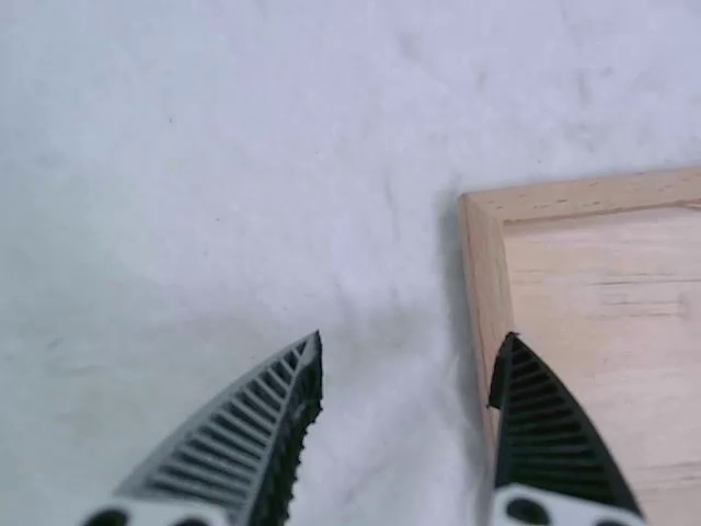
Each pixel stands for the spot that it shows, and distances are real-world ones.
The straight-line distance between the point at column 347, row 91 and the point at column 103, row 175 is 7.8 centimetres.
The straight-line distance between the point at column 346, row 297 and the point at column 78, row 147 is 9.3 centimetres.
The straight-line distance between the point at column 269, row 269 and the point at column 472, row 208 is 6.2 centimetres.
The range from the camera to the point at column 54, row 135 is 15.0 centimetres.
The point at column 103, row 175 is at a depth of 14.9 centimetres.
